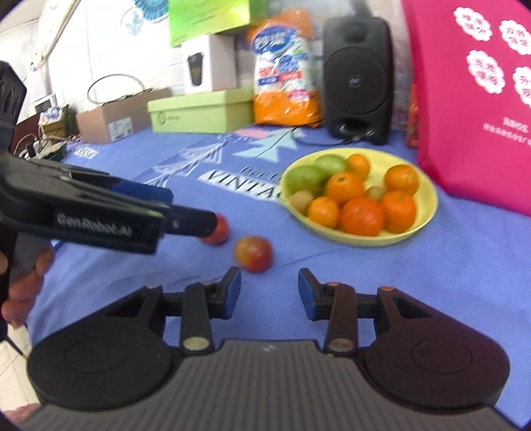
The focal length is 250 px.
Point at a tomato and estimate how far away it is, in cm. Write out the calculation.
Pixel: (253, 253)
Opposite edges: (233, 254), (272, 254)
Span in pixels = 272 - 233 = 39 px
Physical span ≈ 3.1 cm
Distance = focal length * physical span / span in pixels = 250 * 3.1 / 39 = 19.9 cm
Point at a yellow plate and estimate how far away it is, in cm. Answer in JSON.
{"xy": [428, 206], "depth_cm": 22.7}
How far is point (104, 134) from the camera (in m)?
0.60
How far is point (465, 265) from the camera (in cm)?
16.8
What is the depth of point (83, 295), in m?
0.17
